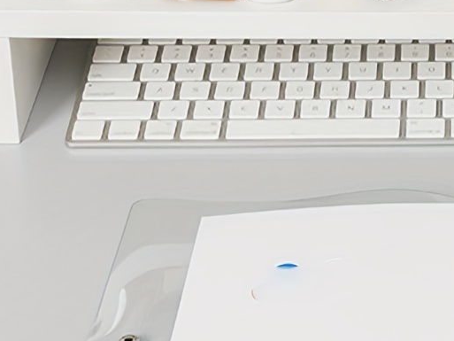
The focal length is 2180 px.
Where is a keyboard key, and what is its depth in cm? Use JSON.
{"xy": [312, 128], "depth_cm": 115.8}
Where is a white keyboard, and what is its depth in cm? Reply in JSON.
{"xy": [330, 94], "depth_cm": 118.1}
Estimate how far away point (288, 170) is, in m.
1.139
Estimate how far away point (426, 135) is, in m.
1.152
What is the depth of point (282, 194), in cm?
112.1
